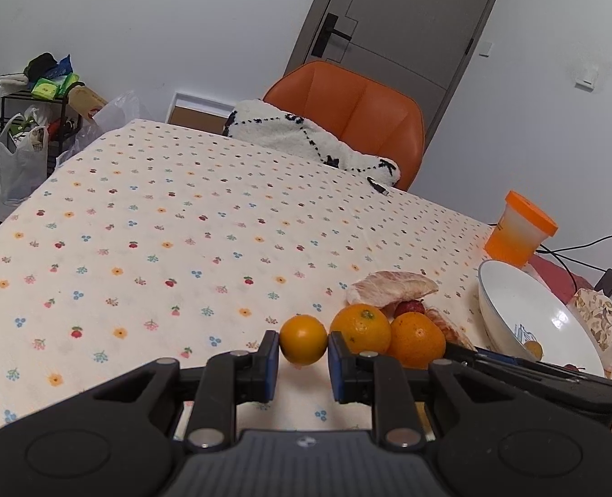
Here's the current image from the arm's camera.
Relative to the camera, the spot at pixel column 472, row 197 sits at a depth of 135 cm.
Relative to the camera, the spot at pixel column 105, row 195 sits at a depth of 25 cm.
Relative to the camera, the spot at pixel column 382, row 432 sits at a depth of 6 cm.
